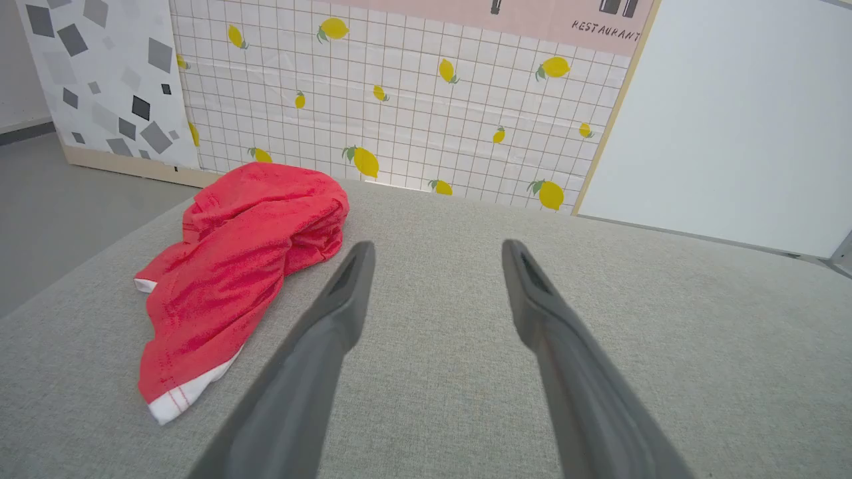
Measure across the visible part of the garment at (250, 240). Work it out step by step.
Actual span ≈ 24.2 cm
Edges: (141, 357), (316, 171)
Span in pixels = sqrt((316 - 141)^2 + (357 - 171)^2) = 255 px
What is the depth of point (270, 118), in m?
1.017
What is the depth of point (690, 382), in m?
0.262
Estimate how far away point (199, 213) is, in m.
0.308
